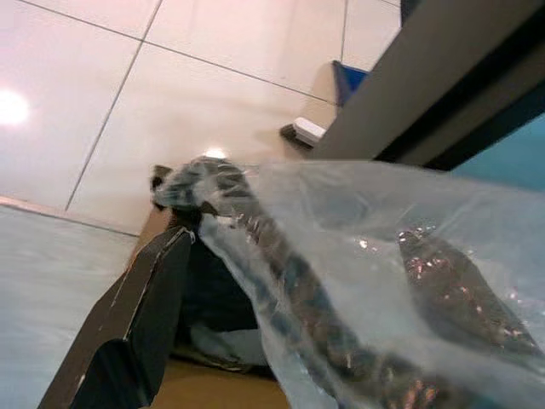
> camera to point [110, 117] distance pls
About 0.840 m from the camera.
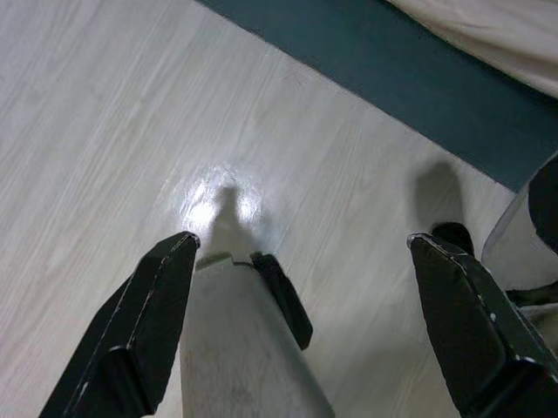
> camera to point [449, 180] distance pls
About 0.543 m from the camera.
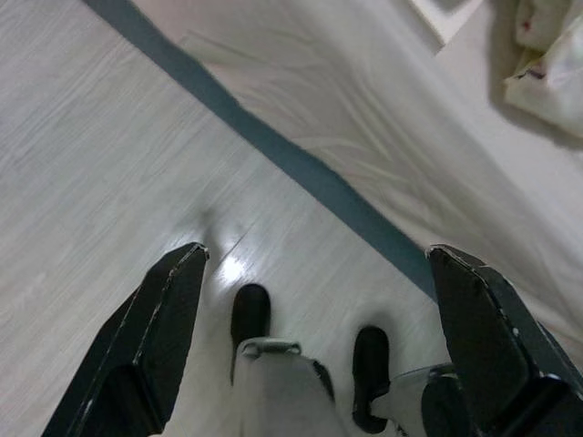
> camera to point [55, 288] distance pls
About 0.594 m from the camera.
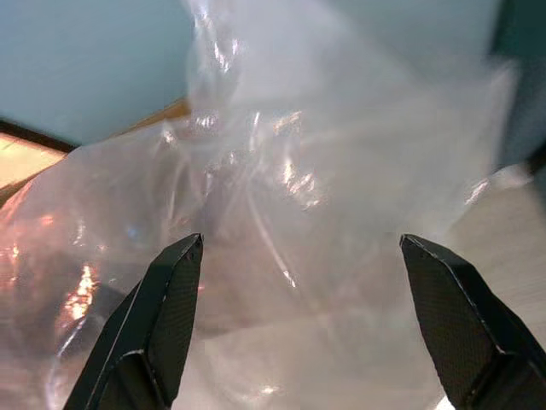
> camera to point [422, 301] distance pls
About 0.098 m from the camera.
